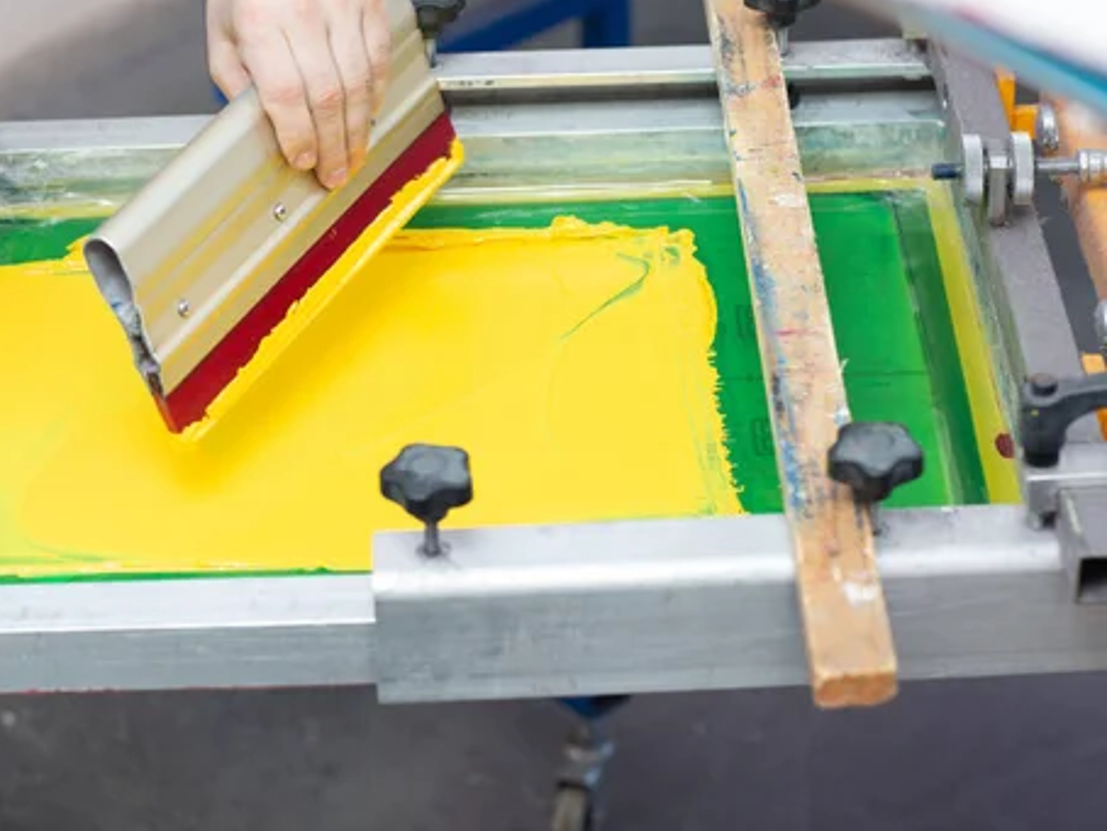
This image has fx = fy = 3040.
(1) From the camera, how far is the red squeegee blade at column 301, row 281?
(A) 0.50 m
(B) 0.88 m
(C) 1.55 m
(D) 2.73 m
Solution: C
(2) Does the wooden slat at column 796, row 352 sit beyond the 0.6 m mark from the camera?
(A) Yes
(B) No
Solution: A
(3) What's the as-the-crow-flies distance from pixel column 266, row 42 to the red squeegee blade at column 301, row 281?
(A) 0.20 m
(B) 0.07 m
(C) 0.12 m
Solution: C
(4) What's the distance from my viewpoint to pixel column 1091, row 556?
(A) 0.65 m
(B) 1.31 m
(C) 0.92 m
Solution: B
